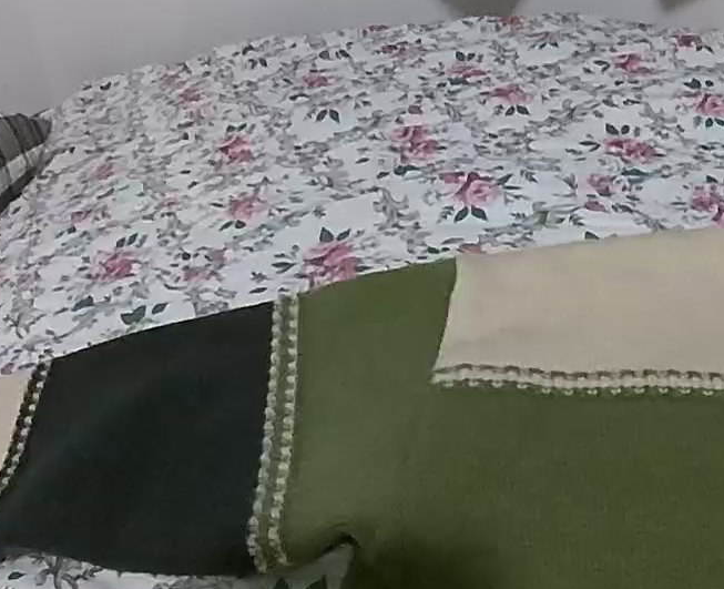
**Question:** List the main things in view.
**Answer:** floral bedding, green, black and cream fabric, part of a plaid item

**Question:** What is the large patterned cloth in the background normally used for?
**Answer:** covering a bed

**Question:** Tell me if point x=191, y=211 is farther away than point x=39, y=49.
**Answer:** No.

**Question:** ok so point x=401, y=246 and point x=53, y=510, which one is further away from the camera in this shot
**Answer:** Point x=401, y=246.

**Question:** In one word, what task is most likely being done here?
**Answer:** folding

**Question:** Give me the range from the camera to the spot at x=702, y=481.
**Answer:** 8 in.

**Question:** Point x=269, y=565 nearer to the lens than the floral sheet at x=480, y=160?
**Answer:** Yes.

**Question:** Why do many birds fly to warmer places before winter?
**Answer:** They migrate to find more food and milder weather.

